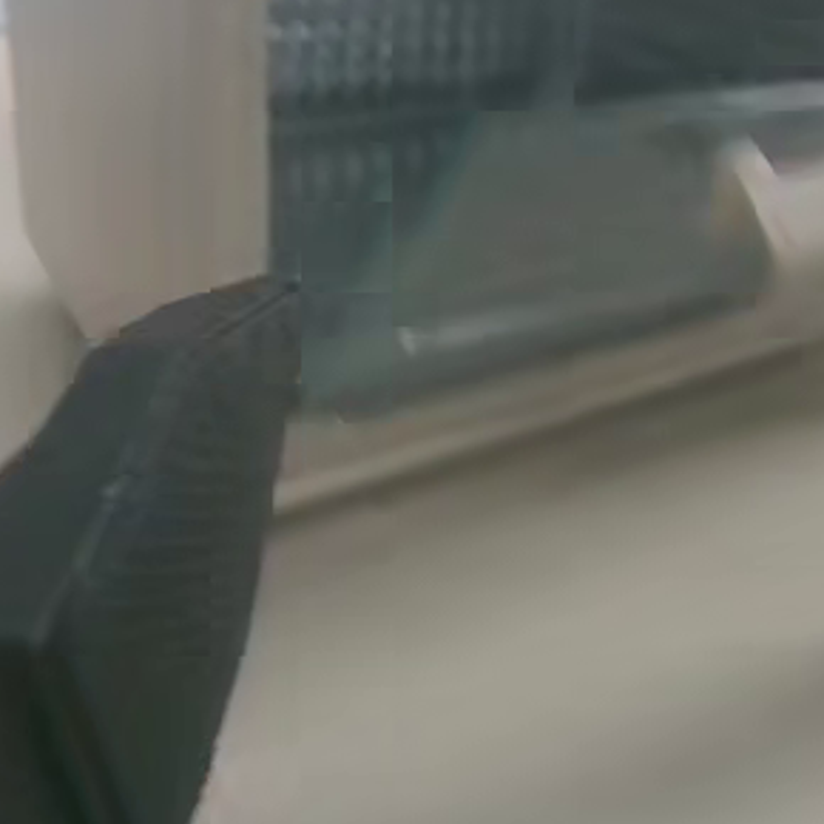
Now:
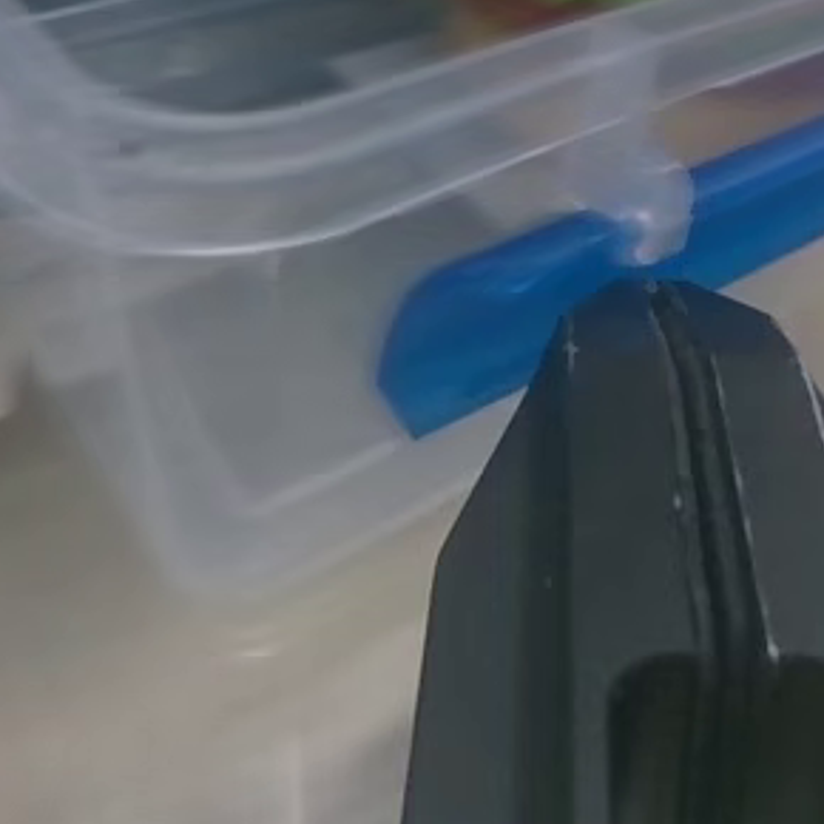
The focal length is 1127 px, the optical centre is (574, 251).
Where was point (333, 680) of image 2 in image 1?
[542, 670]
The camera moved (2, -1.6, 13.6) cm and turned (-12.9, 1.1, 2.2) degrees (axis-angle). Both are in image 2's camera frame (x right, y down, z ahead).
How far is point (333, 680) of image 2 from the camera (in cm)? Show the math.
Match in image 1: (542, 670)
Lens distortion: small
Without the rotation = (542, 670) rotated by (12.9, -1.1, -2.2) degrees = (533, 401)
Shift in y = 401 - 680 = -279 px
Pixels from centre = 401 - 251 = 150 px
Depth = (focal length * move down - pixels from centre * move ahead) / shift = (1127 * (-1.6) - 150 * 13.6) / (-279) = (-1803.2 - 2040) / (-279) = -3843.2 / (-279) = 13.8 cm
